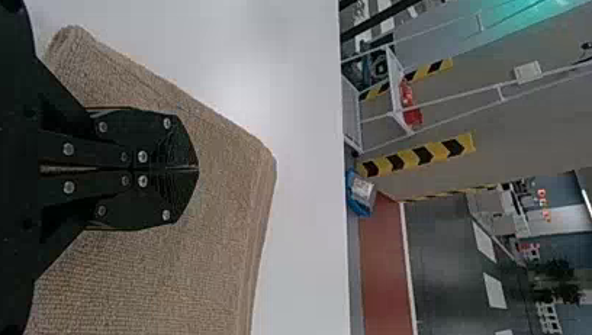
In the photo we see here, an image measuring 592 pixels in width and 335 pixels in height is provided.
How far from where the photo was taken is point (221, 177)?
25.5cm

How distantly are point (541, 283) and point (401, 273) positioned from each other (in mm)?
12788

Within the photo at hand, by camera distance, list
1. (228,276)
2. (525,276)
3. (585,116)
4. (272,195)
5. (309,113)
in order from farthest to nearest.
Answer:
(525,276), (585,116), (309,113), (272,195), (228,276)

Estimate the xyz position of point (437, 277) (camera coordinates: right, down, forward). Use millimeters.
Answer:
(1546, 1206, 3387)

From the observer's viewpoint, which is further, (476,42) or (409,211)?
(409,211)

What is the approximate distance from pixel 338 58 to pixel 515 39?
1994 mm

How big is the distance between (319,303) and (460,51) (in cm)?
229.4

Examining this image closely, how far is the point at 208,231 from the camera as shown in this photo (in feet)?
0.771

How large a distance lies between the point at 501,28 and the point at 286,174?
7.519ft

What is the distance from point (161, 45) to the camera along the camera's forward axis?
261 millimetres

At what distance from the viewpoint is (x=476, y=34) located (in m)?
2.065

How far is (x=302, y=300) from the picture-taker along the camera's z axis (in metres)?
0.314

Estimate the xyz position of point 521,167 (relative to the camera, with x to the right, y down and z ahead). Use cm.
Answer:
(155.3, 0.0, 211.2)

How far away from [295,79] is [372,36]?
10.064ft

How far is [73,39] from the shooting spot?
19.0cm

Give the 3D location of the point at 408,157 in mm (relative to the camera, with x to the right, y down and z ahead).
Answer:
(762, -69, 2114)

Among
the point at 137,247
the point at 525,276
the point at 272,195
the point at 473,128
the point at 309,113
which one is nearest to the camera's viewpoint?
the point at 137,247

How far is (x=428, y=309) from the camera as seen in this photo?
115.05 inches

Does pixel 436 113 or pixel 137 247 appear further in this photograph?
pixel 436 113

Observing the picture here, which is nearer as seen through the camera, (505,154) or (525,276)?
(505,154)

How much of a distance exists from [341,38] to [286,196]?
2089 millimetres

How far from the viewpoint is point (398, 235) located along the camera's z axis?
2743 millimetres

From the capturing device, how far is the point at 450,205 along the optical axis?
4775 millimetres
